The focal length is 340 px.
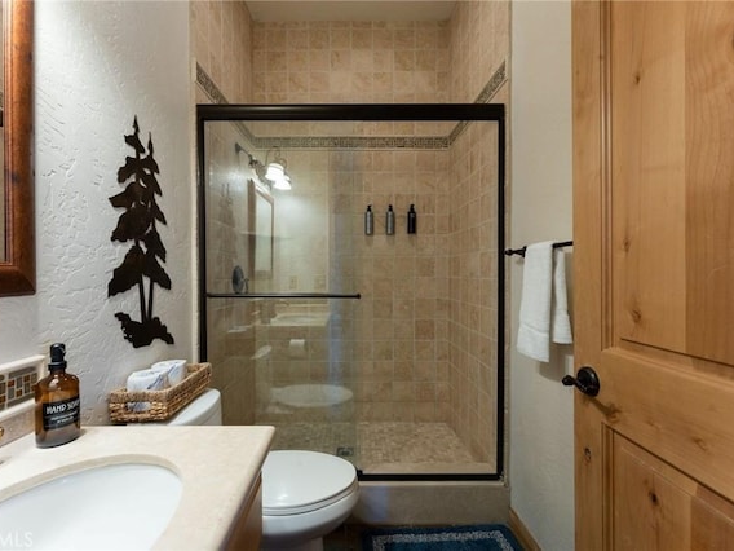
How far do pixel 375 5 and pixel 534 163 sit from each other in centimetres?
178

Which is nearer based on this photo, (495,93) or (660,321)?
(660,321)

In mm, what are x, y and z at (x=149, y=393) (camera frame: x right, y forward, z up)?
(-656, 1009, -355)

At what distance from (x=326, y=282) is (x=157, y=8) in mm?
1419

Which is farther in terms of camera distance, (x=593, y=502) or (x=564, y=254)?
(x=564, y=254)

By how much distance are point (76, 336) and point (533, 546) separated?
182 cm

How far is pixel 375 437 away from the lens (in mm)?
2274

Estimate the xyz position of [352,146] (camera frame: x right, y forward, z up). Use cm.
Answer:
(-10, 216, 81)

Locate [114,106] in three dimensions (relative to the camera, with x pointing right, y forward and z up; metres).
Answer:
(-0.78, 1.03, 0.52)

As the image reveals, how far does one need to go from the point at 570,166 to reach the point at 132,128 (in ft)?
4.81

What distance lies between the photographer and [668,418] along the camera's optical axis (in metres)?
0.65

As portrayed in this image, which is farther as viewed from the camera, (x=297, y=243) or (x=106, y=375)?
(x=297, y=243)

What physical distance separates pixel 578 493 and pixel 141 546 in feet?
3.32

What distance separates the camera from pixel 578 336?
93 centimetres

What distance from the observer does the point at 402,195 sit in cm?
255

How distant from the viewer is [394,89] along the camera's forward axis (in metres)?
2.59

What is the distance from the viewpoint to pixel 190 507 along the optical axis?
1.58ft

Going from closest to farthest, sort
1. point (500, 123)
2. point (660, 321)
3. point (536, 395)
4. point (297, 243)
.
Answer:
point (660, 321)
point (536, 395)
point (500, 123)
point (297, 243)

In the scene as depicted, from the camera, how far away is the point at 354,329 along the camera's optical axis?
220 cm

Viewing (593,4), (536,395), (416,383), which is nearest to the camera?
(593,4)

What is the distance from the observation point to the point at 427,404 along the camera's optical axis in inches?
99.9

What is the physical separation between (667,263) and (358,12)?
2630 millimetres

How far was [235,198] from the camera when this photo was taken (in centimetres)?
194
